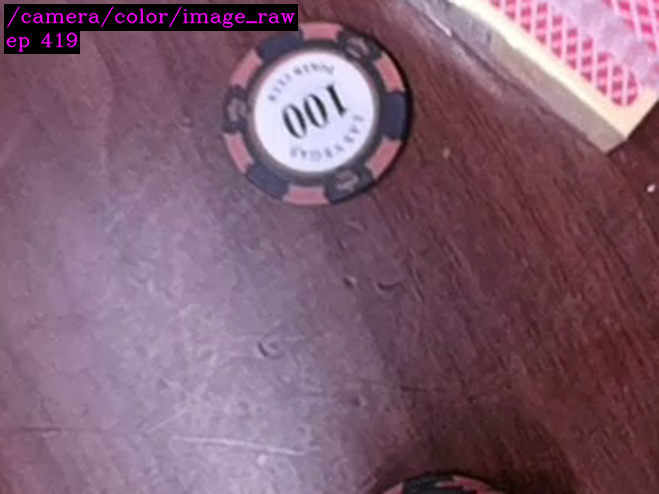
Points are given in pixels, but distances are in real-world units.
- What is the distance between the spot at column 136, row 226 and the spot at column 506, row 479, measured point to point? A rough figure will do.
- The Euclidean distance from the spot at column 136, row 226 to the spot at column 506, row 479 measures 10 cm.
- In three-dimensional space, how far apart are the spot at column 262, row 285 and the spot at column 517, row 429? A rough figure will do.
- The estimated distance from the spot at column 517, row 429 to the spot at column 262, row 285 is 6 cm.
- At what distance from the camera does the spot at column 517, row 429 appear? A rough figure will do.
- Relative to the camera, the spot at column 517, row 429 sits at a depth of 16 cm.
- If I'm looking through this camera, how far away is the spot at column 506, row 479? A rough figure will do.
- The depth of the spot at column 506, row 479 is 16 cm.
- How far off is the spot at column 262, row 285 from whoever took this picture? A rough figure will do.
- In this image, the depth of the spot at column 262, row 285 is roughly 17 cm.
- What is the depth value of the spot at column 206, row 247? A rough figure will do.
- Seen from the camera, the spot at column 206, row 247 lies at a depth of 17 cm.
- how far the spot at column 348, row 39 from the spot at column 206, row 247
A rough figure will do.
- The vector from the spot at column 348, row 39 to the spot at column 206, row 247 has a length of 5 cm.
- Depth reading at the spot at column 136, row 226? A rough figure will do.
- The distance from the camera to the spot at column 136, row 226 is 17 cm.
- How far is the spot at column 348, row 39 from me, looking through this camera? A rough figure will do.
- In camera coordinates, the spot at column 348, row 39 has a depth of 16 cm.
